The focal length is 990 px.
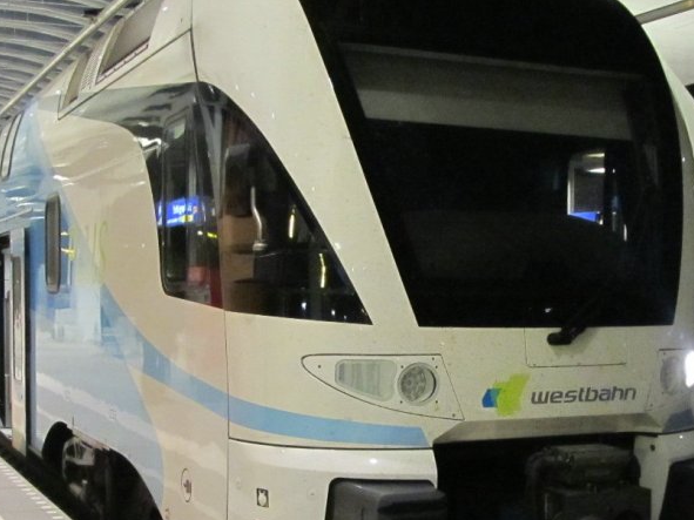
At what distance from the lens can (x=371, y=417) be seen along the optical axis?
375 cm

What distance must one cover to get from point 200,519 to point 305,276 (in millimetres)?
1185

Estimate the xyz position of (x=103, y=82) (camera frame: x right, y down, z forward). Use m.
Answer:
(-1.39, -1.01, 5.59)

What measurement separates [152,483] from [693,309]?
2.65m

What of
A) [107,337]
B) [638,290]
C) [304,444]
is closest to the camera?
[304,444]

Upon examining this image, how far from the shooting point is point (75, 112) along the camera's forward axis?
6183mm

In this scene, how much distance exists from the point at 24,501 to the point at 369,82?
158 inches

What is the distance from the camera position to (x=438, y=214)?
13.3ft

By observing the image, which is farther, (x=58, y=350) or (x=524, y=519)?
(x=58, y=350)

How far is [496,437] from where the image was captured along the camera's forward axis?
13.3 feet

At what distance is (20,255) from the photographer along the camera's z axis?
25.0 ft

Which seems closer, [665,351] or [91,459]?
[665,351]

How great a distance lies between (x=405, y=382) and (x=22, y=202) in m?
4.78

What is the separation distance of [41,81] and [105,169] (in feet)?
71.9

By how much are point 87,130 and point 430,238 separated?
2726 millimetres

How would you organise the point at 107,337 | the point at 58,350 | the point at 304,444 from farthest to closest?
the point at 58,350
the point at 107,337
the point at 304,444

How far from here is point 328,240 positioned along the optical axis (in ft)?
12.4

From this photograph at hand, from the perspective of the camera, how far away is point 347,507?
3.67 metres

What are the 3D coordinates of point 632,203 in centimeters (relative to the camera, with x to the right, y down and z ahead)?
(128, -25, 461)

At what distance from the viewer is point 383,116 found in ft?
13.2

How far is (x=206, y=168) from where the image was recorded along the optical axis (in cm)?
406

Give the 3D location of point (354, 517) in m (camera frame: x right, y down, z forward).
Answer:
(0.03, 0.95, 3.65)

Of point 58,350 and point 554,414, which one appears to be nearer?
point 554,414
